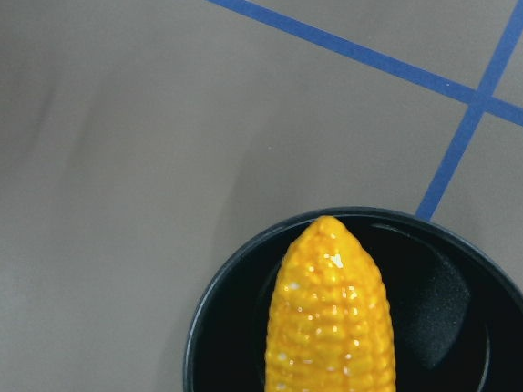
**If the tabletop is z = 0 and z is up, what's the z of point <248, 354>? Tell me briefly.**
It's 1.8cm up.

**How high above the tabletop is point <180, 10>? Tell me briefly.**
It's 0.0cm up.

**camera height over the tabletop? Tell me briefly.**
The camera is at 28.5cm.

